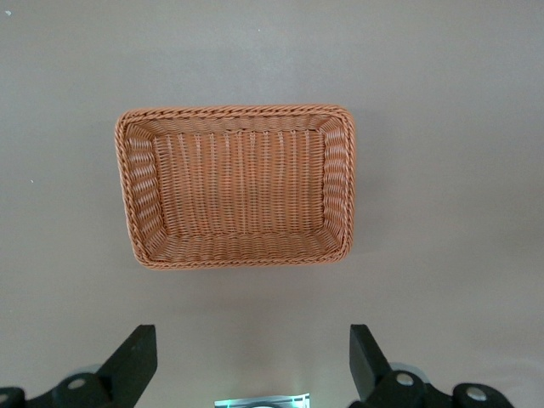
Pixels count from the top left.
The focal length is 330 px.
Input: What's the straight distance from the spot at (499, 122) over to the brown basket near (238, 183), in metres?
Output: about 0.446 m
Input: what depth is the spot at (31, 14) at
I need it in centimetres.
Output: about 47.0 cm
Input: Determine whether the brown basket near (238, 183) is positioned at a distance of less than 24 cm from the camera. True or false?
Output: false
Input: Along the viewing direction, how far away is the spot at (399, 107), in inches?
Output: about 20.9 in
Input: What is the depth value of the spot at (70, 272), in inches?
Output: about 22.6 in
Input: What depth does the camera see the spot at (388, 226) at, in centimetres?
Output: about 58.2 cm
